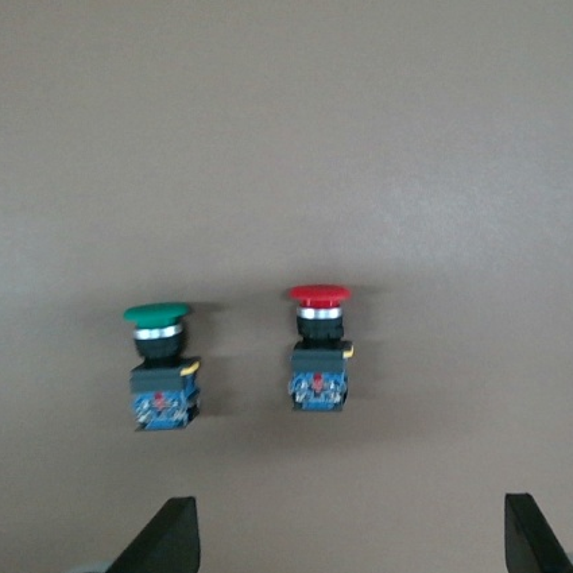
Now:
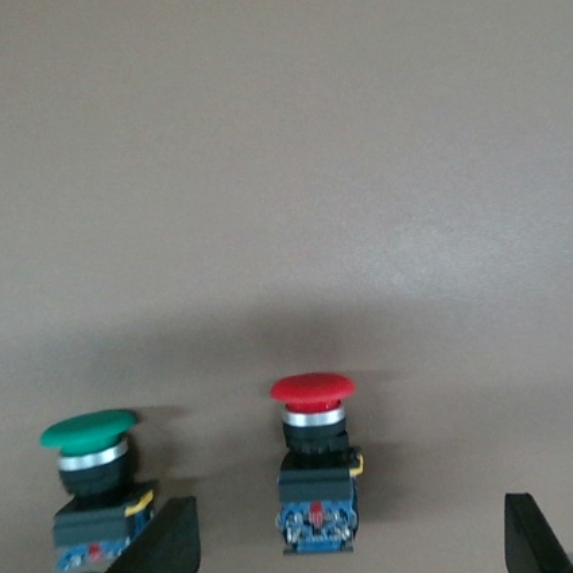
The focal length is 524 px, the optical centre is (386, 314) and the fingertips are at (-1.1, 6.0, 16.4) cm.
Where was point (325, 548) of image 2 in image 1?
[322, 407]
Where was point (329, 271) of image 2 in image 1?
[336, 209]
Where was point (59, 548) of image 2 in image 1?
[134, 393]
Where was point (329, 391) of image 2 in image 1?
[332, 295]
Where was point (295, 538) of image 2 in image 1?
[301, 399]
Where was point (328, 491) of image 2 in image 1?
[327, 366]
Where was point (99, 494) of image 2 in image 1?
[162, 358]
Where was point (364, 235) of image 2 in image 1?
[364, 183]
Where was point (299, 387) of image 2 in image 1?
[310, 291]
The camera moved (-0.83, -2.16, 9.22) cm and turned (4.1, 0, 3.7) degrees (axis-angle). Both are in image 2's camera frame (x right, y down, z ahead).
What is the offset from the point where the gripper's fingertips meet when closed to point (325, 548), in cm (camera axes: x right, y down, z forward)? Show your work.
Match in image 1: (322, 407)
Lens distortion: small
With the camera's turn undone = (322, 407) rotated by (-4.1, 0, -3.7) degrees = (328, 450)
Shift in y = 450 - 548 = -98 px
Pixels from centre = 450 - 314 = 136 px
Depth = (focal length * move down - pixels from centre * move ahead) / shift = (524 * (-2.16) - 136 * 9.22) / (-98) = (-1131.84 - 1253.92) / (-98) = -2385.76 / (-98) = 24.3 cm
Right of the camera = (x - centre x) * depth / focal length = (325 - 386) * 24.3 / 524 = -2.8 cm
Down from the camera = (y - centre y) * depth / focal length = (548 - 314) * 24.3 / 524 = 10.9 cm
From the fingertips = (right, down, depth) - fingertips = (-2.8, 10.9, 24.3) - (-1.1, 6.0, 16.4) = (-1.7, 4.9, 7.9) cm
Is that point where the fingertips would close? no
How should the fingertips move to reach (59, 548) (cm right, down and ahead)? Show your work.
Match in image 1: (134, 393)
Lens distortion: small
With the camera's turn undone = (134, 393) rotated by (-4.1, 0, -3.7) degrees = (137, 448)
Shift in y = 448 - 548 = -100 px
Pixels from centre = 448 - 314 = 134 px
Depth = (focal length * move down - pixels from centre * move ahead) / shift = (524 * (-2.16) - 134 * 9.22) / (-100) = (-1131.84 - 1235.48) / (-100) = -2367.32 / (-100) = 23.7 cm
Right of the camera ~ -15.0 cm
Down from the camera ~ 10.7 cm
From the fingertips = (right, down, depth) - fingertips = (-15.0, 10.7, 23.7) - (-1.1, 6.0, 16.4) = (-13.9, 4.7, 7.3) cm
Is that point where the fingertips would close? no
